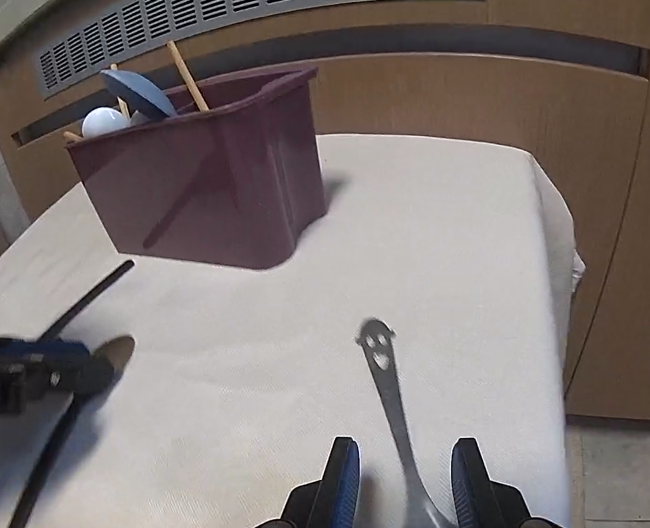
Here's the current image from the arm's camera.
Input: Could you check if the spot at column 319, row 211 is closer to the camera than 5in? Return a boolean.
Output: false
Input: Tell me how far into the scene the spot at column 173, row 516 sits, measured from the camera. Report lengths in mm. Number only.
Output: 140
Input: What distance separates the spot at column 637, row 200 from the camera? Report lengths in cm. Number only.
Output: 33.2
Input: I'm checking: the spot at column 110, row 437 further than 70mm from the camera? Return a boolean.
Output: true
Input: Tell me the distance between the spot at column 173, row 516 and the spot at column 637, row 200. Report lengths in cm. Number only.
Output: 44.8
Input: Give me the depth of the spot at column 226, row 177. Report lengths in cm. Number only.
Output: 22.2
